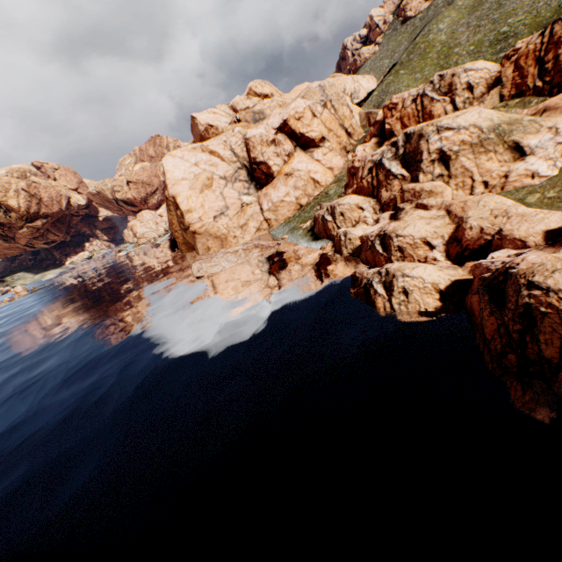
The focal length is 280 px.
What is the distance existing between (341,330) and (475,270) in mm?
7955

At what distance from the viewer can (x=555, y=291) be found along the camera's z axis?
9898 millimetres

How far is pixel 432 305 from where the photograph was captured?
16.6m

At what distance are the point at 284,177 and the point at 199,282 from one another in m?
29.4

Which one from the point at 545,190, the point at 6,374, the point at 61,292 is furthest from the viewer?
the point at 61,292

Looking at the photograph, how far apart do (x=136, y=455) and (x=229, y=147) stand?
59.3m

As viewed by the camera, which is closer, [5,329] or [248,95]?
[5,329]

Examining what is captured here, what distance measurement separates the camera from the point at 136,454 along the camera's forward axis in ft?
45.5

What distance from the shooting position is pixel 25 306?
214 feet

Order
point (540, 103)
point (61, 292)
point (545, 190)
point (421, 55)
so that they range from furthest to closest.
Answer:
point (421, 55), point (61, 292), point (540, 103), point (545, 190)

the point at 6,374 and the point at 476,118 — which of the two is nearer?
the point at 476,118

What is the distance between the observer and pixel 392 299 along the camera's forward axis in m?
17.7

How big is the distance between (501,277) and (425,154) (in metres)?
18.0

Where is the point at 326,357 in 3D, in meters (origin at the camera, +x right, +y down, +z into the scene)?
(2.54, 4.32, 15.80)

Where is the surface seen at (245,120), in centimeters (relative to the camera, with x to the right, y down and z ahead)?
(-821, -3700, 6488)

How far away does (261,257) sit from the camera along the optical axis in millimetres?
38438

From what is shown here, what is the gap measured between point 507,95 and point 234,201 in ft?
150

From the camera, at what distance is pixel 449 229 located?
19781 millimetres

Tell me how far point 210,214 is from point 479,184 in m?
44.8

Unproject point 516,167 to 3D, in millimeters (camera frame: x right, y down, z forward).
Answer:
(18669, -9004, 22250)

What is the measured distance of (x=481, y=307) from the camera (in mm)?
13109

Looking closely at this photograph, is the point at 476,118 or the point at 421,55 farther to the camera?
the point at 421,55

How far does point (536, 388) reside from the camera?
1055 cm
